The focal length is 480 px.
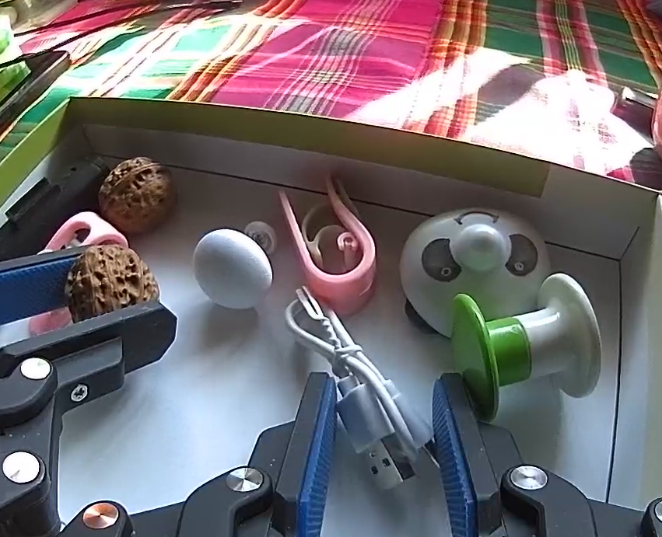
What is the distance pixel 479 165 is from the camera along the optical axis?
0.470 ft

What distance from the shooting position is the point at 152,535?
69 millimetres

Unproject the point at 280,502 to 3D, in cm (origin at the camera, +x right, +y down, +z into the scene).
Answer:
(-0.9, 4.0, 7.5)

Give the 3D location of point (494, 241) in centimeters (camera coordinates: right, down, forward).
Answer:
(4.6, -0.8, 12.8)

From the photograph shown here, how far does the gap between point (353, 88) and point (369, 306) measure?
0.128 meters

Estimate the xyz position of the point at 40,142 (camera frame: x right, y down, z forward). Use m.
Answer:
(-0.128, -0.054, 0.177)

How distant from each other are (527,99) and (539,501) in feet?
0.651

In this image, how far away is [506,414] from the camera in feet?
0.397

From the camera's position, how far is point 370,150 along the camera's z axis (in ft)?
0.503

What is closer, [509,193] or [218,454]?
[218,454]

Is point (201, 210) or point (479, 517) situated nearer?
point (479, 517)

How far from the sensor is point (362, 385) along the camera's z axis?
0.115 metres

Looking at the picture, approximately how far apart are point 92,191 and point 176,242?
0.044 metres

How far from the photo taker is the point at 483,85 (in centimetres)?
22.1

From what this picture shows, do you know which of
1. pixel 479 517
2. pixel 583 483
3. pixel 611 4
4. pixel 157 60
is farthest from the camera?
pixel 611 4

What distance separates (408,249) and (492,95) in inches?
4.79

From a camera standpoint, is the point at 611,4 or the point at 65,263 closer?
the point at 65,263

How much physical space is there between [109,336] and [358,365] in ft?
0.210

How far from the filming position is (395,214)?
0.546 ft

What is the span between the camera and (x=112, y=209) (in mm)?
160

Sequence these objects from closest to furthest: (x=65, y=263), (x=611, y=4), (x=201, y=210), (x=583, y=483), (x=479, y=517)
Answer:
1. (x=479, y=517)
2. (x=583, y=483)
3. (x=65, y=263)
4. (x=201, y=210)
5. (x=611, y=4)

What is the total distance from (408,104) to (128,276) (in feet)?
0.482

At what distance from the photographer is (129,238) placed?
172 mm
